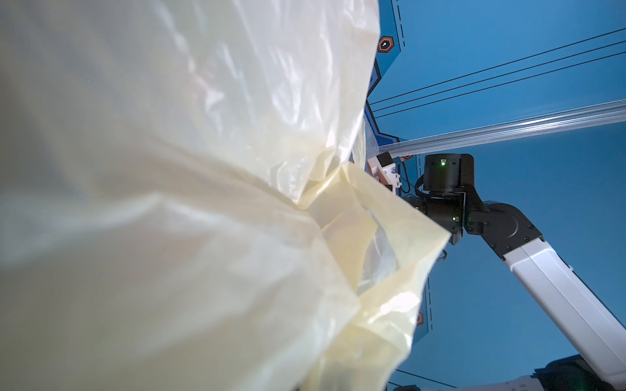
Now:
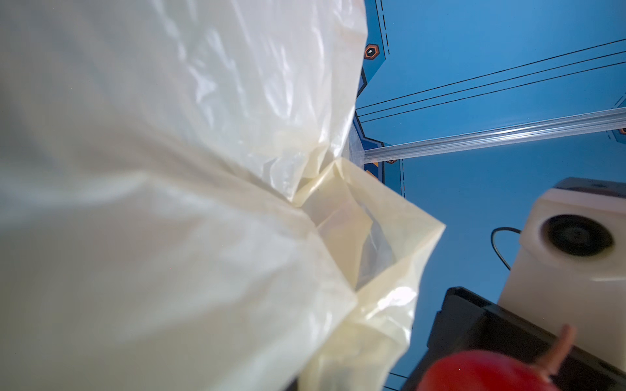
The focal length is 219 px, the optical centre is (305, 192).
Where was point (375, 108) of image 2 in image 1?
[389, 103]
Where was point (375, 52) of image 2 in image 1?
[390, 45]
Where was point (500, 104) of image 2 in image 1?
[524, 93]
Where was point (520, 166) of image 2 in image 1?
[547, 158]
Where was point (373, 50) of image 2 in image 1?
[387, 42]
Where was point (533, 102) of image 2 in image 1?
[562, 90]
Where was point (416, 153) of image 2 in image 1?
[433, 148]
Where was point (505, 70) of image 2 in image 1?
[530, 57]
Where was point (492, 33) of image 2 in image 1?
[515, 18]
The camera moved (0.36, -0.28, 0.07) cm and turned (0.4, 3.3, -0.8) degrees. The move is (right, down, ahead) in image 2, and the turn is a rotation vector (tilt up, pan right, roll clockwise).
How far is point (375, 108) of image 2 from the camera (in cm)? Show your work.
In image 1: (389, 103)
Lens distortion: small
Without the rotation = (389, 103) rotated by (-0.4, -3.3, 0.8) degrees = (376, 108)
Parallax in x = 376 - 375 = 1 px, too small to triangulate
Depth by eye ≈ 79.0 cm
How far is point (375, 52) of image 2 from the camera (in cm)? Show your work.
In image 1: (390, 45)
Lens distortion: small, but non-square pixels can throw off triangulation
Depth by eye ≈ 61.1 cm
